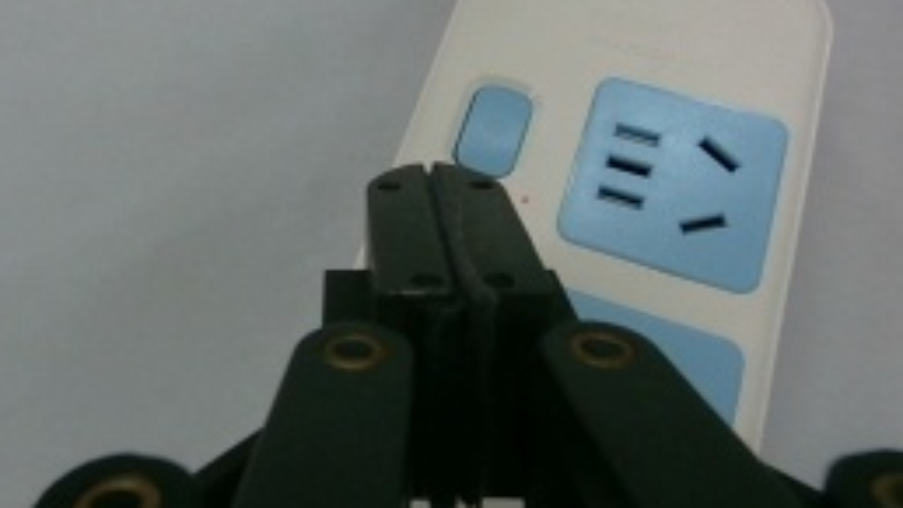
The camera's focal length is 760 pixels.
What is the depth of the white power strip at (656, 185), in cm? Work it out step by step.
True span ≈ 7.0 cm
Edge pixels: (408, 132), (798, 216)
Span in pixels = √((798 - 408)² + (216 - 132)²) = 399 px
Depth = focal length × true span / span in pixels = 760 × 7.0 / 399 = 13.3 cm
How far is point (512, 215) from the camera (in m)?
0.096
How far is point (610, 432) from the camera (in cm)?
6.1
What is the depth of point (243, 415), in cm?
15.9
